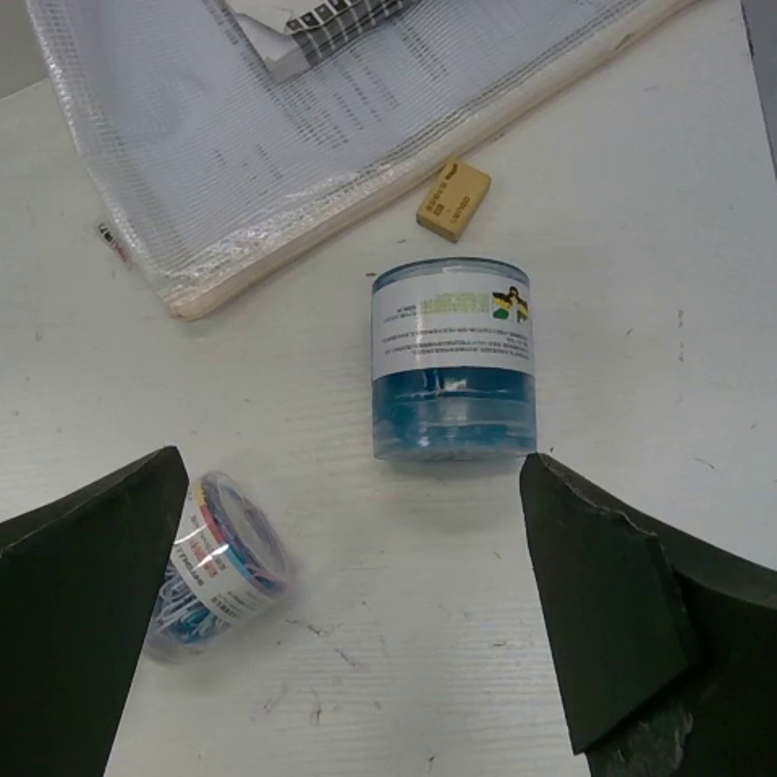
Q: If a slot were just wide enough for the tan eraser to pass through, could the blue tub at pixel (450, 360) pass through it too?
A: no
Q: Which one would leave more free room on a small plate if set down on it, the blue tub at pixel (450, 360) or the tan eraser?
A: the tan eraser
